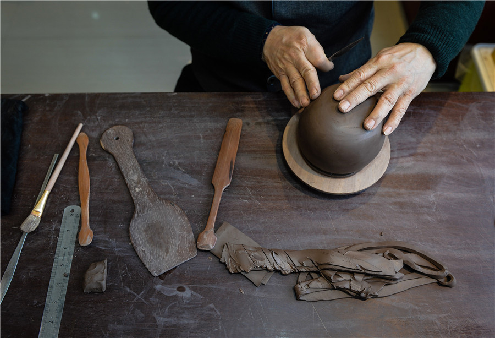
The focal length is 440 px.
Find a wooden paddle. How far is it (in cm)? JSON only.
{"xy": [150, 211], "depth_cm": 64.8}
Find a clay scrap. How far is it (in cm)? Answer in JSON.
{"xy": [344, 269], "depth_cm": 59.8}
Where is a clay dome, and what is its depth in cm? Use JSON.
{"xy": [338, 135], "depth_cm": 58.5}
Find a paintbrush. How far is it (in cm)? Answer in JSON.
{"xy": [42, 201], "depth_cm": 65.6}
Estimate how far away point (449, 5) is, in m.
0.69
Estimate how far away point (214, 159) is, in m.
0.69
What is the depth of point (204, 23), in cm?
73.8
